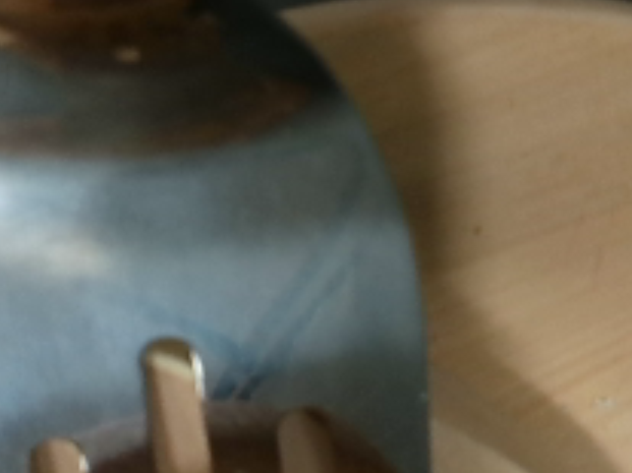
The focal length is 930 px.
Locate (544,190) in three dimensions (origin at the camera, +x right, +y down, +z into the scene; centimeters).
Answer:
(2.7, -0.5, 11.2)

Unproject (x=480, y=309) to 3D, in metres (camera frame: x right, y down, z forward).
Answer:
(0.021, 0.009, 0.118)

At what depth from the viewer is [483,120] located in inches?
4.22

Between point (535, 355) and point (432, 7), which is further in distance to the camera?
point (535, 355)

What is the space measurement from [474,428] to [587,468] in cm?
3.0

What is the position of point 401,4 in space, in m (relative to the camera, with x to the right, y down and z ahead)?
(0.009, -0.026, 0.102)

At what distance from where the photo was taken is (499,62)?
10.4 centimetres

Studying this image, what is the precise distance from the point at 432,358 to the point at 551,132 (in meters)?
0.033

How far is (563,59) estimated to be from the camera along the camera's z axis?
105mm

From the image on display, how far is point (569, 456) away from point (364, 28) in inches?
2.63

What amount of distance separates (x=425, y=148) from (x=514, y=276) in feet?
0.069

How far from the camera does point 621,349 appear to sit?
0.123m

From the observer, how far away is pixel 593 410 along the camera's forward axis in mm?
127

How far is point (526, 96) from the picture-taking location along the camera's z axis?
0.106 meters

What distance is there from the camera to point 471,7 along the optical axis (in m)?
0.102

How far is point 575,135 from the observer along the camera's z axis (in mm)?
109

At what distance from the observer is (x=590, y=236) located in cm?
11.5
